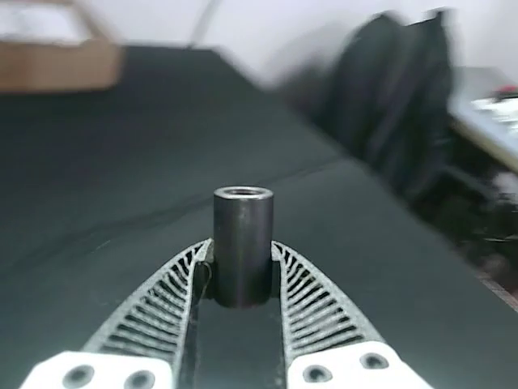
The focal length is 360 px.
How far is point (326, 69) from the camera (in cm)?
87.6
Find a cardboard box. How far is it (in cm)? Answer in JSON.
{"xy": [33, 68], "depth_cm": 33.4}
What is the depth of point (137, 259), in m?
0.254
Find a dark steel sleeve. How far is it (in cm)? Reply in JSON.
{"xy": [244, 208], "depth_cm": 12.0}
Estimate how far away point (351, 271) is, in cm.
32.7
